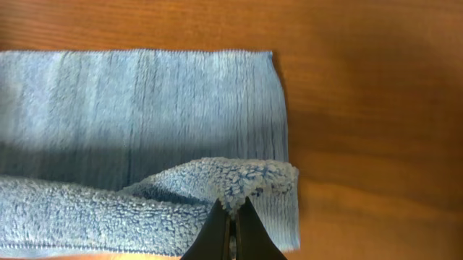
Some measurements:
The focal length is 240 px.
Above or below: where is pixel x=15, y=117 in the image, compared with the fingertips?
above
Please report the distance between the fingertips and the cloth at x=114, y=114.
~16.0 cm
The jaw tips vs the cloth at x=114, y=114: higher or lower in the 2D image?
lower
